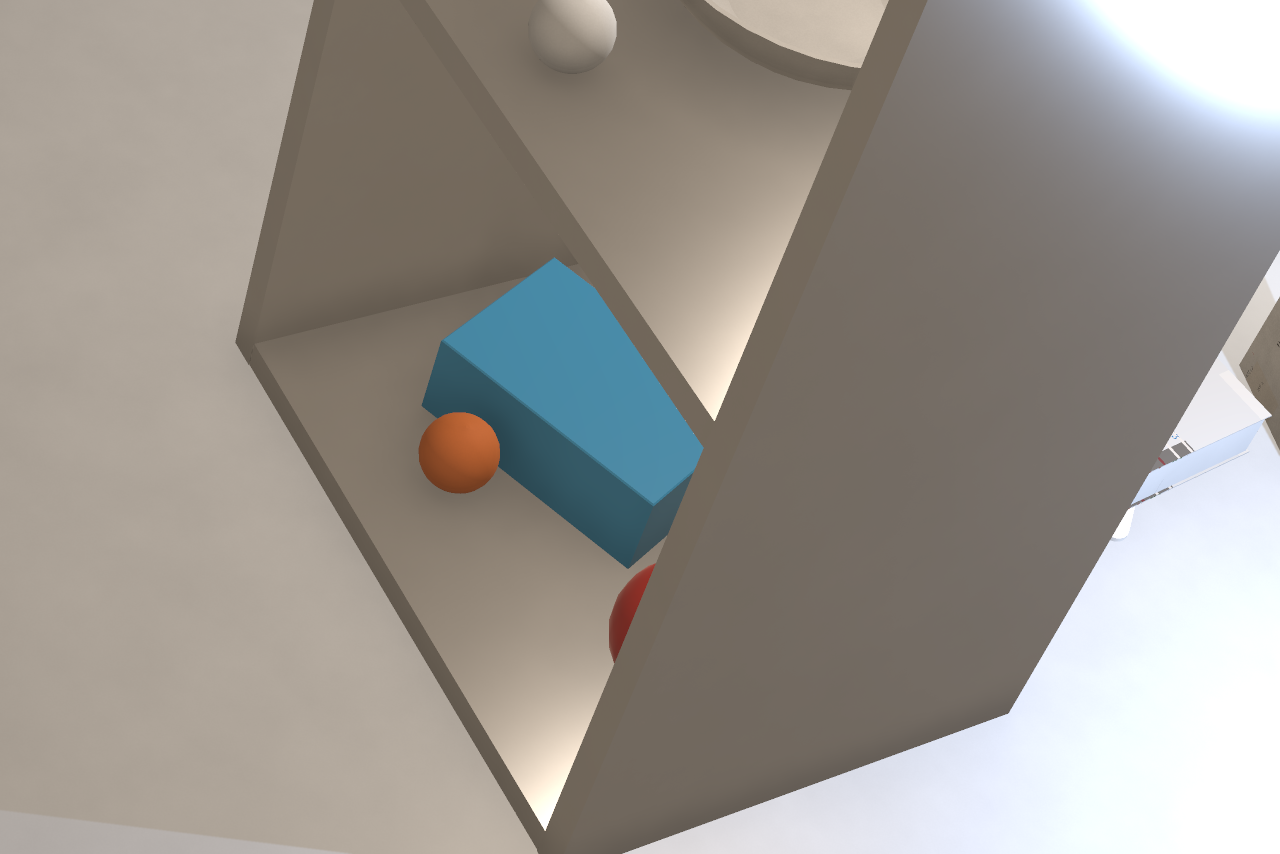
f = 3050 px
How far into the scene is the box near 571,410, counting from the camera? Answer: 1.59m.
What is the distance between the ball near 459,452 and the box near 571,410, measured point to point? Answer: 0.06m.
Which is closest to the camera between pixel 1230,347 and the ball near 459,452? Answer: The ball near 459,452.
